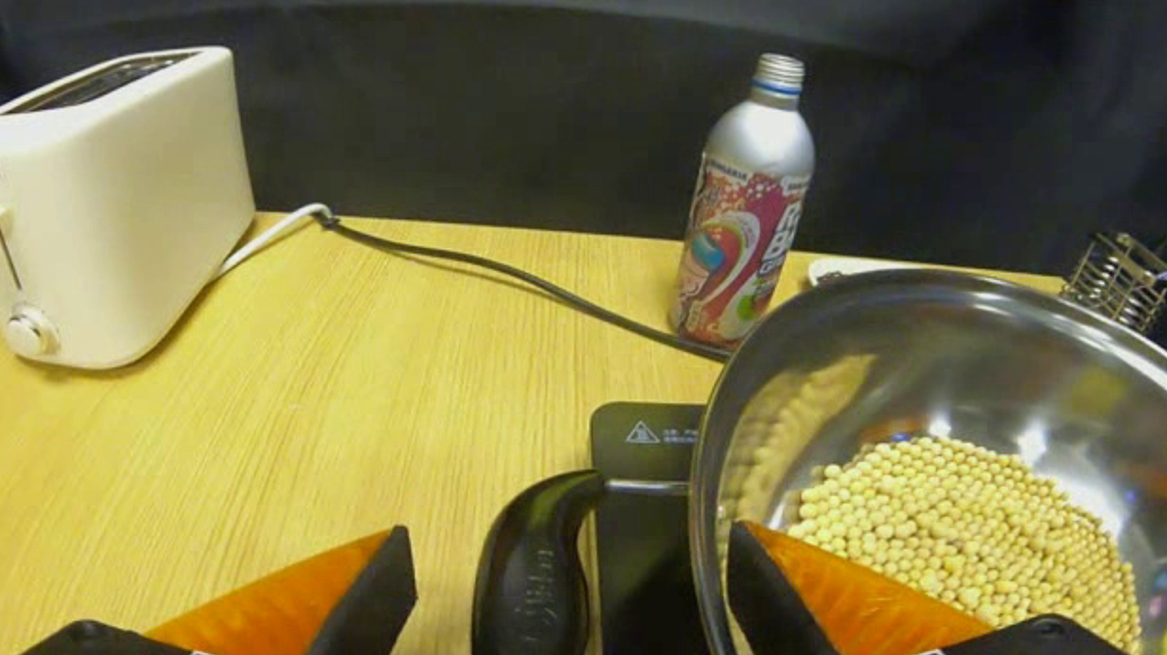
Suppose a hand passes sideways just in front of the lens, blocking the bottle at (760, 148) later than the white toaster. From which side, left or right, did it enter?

Left.

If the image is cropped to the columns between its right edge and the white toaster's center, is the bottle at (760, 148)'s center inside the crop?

Yes.

